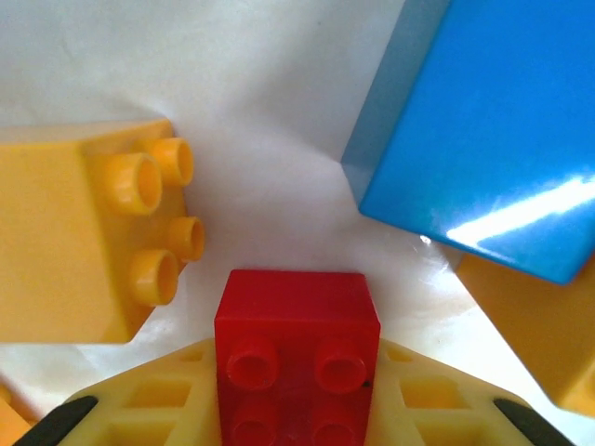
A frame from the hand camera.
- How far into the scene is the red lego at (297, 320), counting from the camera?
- 2.7 inches
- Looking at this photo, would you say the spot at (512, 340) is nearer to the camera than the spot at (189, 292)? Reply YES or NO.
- YES
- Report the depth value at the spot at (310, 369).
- 2.8 inches
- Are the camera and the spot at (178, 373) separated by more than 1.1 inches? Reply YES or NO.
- YES
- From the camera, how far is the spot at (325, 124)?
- 2.9 inches
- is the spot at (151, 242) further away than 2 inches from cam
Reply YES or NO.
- YES
